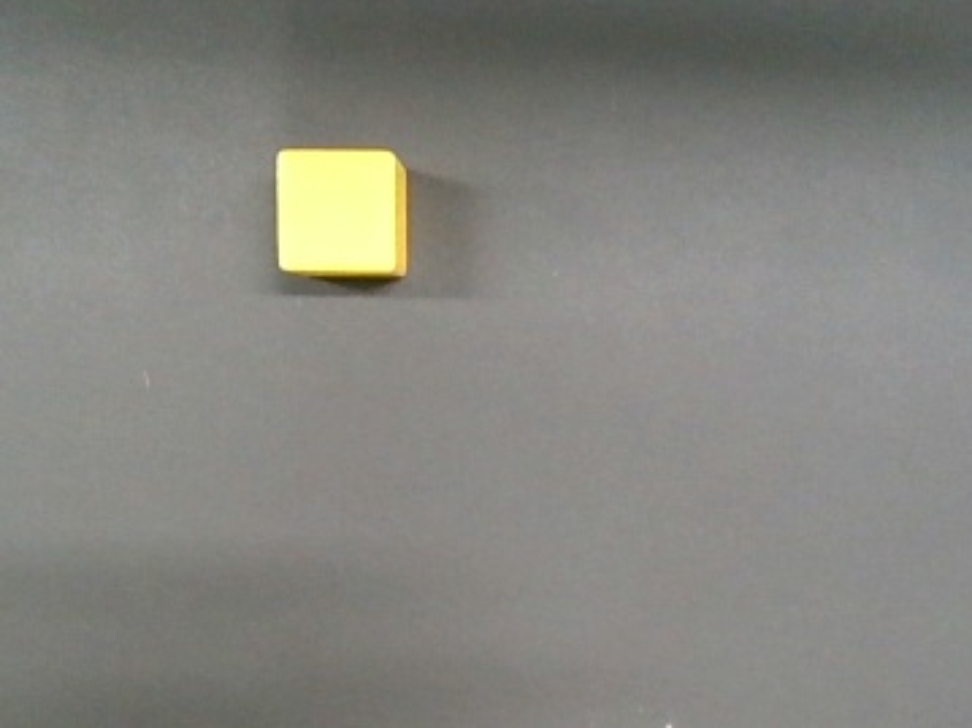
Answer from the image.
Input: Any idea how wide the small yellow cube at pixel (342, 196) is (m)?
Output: Just about 0.053 metres.
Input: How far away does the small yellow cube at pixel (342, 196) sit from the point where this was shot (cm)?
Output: It's about 43.6 centimetres away.
